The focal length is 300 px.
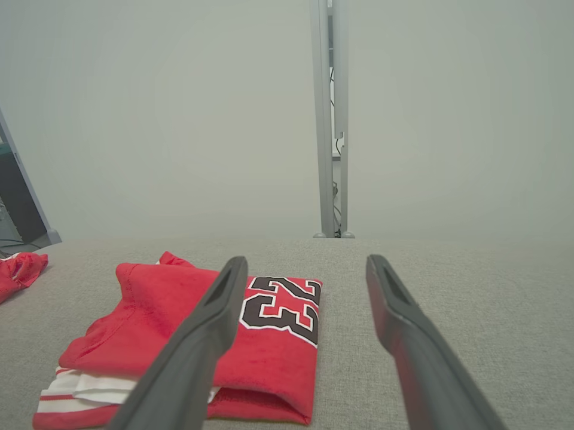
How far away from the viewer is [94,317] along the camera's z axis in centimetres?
32.3

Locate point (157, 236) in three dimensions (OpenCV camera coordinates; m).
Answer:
(-0.401, 0.068, 0.938)

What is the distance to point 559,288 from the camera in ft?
0.990

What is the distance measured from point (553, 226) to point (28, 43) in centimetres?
138.7

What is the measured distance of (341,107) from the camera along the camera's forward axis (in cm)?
68.8

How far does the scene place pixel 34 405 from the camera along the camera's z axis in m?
0.229

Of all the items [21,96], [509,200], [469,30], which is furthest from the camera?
[21,96]

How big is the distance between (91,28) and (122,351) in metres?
0.839

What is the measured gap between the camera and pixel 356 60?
25.42 inches

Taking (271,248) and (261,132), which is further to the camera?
(261,132)

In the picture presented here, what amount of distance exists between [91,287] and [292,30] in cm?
61.2

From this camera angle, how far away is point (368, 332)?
0.258 metres

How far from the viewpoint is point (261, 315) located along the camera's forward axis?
9.51 inches

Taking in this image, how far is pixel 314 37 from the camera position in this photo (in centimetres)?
64.8

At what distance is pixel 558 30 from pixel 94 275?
88.5 centimetres

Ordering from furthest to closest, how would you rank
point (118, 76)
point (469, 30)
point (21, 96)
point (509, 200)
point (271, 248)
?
point (21, 96), point (118, 76), point (509, 200), point (469, 30), point (271, 248)

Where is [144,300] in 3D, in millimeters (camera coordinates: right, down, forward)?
(-135, 82, 282)

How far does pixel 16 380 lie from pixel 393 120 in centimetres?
72.3

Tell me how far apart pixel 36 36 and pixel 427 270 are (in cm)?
107.5

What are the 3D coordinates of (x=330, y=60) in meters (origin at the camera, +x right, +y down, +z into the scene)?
(0.096, -0.335, 0.666)

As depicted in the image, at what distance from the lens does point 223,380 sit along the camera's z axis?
19.5 cm

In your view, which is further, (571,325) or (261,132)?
(261,132)

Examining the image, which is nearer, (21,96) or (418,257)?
(418,257)
